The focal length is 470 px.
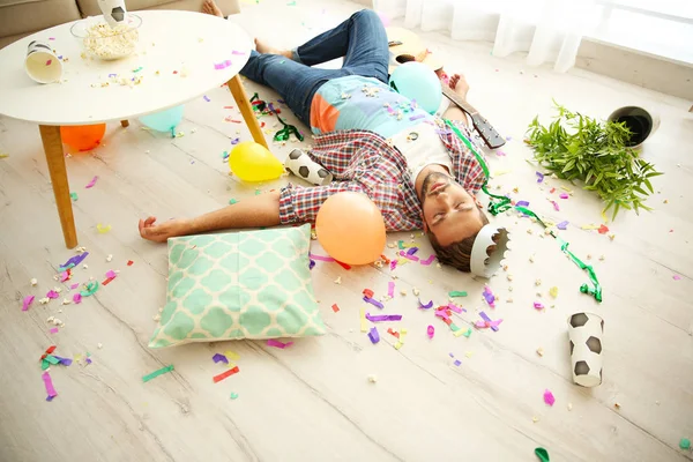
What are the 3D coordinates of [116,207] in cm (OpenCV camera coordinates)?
(-79, -8, 162)

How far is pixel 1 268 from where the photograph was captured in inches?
55.9

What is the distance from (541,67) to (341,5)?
1277 mm

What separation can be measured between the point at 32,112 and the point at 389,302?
1.10m

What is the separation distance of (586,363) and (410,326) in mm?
435

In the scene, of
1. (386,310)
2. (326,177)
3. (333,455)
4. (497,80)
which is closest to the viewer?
(333,455)

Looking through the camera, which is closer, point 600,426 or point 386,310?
point 600,426

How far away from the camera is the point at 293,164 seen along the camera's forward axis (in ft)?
5.51

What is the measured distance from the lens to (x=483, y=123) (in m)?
1.87

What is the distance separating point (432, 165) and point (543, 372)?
686 millimetres

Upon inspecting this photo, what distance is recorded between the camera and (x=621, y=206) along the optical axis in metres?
1.64

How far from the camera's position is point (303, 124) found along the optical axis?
1.99 m

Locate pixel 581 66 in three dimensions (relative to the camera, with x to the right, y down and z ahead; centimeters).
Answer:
(116, -81, 235)

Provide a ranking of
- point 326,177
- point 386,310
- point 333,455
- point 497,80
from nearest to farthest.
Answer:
point 333,455
point 386,310
point 326,177
point 497,80

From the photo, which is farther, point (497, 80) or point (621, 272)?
point (497, 80)

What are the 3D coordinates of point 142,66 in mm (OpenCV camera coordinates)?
(-642, -518, 1494)

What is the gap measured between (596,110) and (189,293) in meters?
1.85

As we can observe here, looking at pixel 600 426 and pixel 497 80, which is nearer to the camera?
pixel 600 426

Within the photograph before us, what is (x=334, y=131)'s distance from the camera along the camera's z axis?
1.71m

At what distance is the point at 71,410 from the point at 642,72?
8.43ft

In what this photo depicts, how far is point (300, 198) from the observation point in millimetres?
1478

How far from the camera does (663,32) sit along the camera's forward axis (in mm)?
2152

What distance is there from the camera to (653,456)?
1064mm
